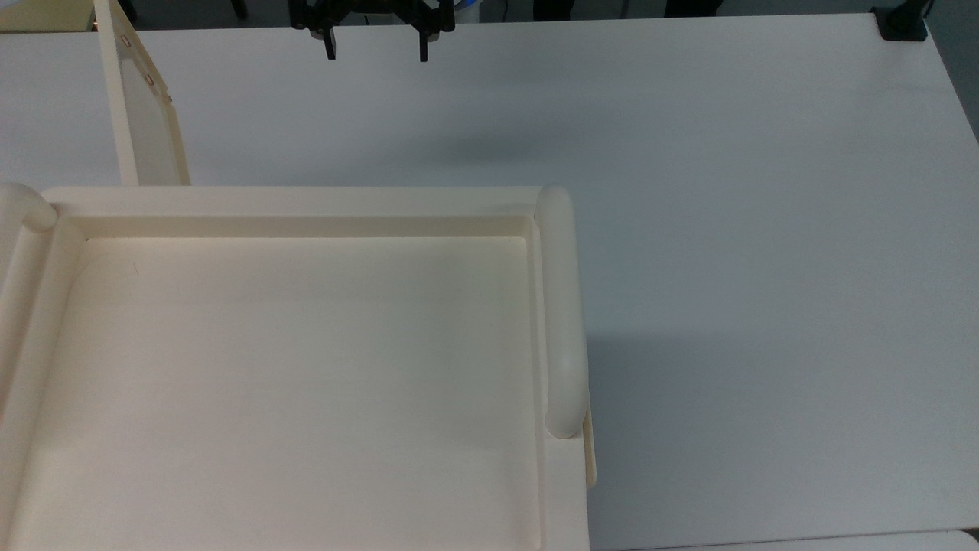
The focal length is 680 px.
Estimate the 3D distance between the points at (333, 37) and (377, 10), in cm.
7.0
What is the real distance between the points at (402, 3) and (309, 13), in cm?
9.1
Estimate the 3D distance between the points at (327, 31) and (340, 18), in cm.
3.2
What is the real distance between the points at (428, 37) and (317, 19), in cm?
10.3
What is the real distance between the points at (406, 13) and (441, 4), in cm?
3.2
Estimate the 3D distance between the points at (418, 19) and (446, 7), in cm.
3.0
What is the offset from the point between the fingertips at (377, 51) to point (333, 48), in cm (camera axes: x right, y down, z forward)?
-4.0, 0.3, -1.8
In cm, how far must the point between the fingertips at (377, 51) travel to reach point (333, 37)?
4.5
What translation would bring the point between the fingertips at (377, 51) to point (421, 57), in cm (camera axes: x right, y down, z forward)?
4.5, 0.8, -0.5
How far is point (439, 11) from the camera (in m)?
0.62
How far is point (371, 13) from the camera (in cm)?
61.7
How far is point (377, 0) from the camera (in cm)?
60.3
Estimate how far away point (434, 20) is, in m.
0.64
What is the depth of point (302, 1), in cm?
60.0
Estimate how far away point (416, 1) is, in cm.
62.6
